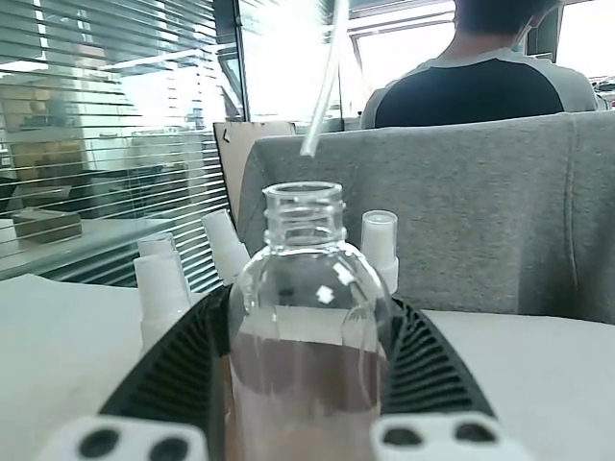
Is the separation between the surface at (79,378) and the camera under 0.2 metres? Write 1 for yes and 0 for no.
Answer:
0
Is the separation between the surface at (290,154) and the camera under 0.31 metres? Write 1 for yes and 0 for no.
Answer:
0
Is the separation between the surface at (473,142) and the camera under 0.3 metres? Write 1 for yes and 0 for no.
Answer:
0
